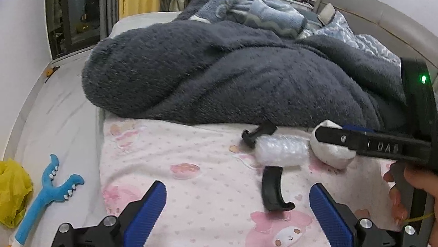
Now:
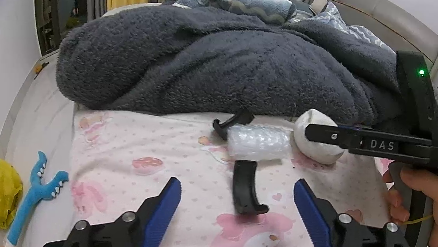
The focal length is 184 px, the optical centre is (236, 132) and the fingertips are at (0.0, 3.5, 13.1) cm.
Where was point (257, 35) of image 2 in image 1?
[276, 52]
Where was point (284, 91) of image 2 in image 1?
[302, 105]
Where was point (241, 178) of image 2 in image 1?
[269, 181]
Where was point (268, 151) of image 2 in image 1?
[291, 158]
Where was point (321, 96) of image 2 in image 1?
[334, 108]
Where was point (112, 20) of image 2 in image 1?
[146, 34]
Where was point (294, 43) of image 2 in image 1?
[309, 59]
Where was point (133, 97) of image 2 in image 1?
[166, 108]
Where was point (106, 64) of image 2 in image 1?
[141, 75]
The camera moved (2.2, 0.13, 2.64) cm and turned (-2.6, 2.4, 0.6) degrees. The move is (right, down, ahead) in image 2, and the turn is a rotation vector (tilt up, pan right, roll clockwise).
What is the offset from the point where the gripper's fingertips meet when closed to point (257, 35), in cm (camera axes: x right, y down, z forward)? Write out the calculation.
Same point in image 1: (276, 52)
Lens distortion: too large to triangulate
Estimated depth: about 25.9 cm
Right of the camera: about 3.3 cm
Down from the camera: about -15.2 cm
From the fingertips = (right, down, depth) - fingertips = (3.3, -15.2, 25.9) - (0.0, 3.5, 13.1) = (3.3, -18.7, 12.8) cm
Between the fingers? no
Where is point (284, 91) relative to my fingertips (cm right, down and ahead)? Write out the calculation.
Same point in image 1: (302, 105)
Lens distortion: too large to triangulate
Estimated depth: about 22.2 cm
Right of the camera: about 6.1 cm
Down from the camera: about -5.2 cm
From the fingertips = (right, down, depth) - fingertips = (6.1, -5.2, 22.2) - (0.0, 3.5, 13.1) = (6.1, -8.7, 9.1) cm
Between the fingers? no
